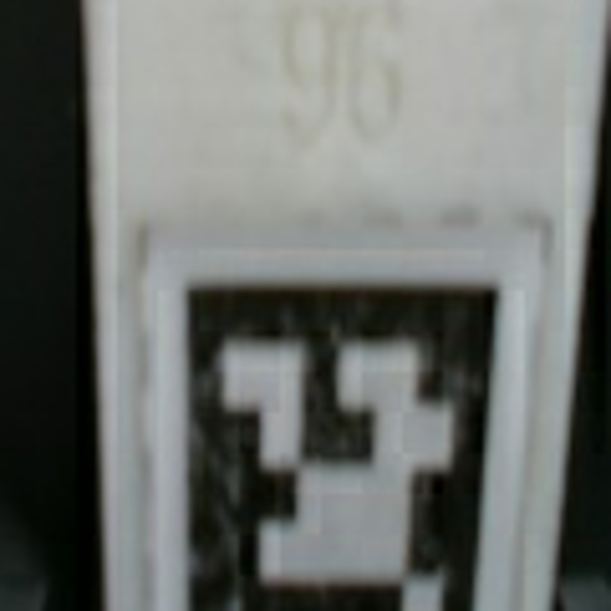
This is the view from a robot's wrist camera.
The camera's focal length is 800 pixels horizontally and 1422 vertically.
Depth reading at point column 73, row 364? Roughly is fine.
88mm
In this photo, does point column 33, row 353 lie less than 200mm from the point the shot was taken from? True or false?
True
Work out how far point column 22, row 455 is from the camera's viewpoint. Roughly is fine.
89mm
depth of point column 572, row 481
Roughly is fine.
100mm
